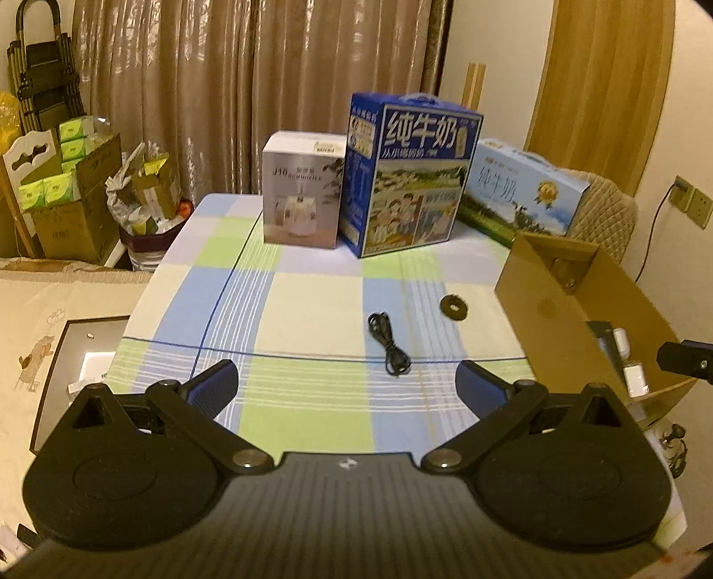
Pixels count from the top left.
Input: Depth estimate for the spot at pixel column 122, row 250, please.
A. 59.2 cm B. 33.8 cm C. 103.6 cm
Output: C. 103.6 cm
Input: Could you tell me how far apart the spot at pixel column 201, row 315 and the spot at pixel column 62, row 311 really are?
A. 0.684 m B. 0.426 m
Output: A. 0.684 m
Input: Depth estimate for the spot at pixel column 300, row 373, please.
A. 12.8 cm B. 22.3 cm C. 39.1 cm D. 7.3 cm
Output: C. 39.1 cm
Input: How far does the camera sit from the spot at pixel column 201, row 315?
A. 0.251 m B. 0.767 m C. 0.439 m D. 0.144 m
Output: C. 0.439 m
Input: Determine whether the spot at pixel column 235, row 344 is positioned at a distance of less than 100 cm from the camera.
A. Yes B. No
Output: A. Yes
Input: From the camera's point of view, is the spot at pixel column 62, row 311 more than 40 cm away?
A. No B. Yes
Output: B. Yes
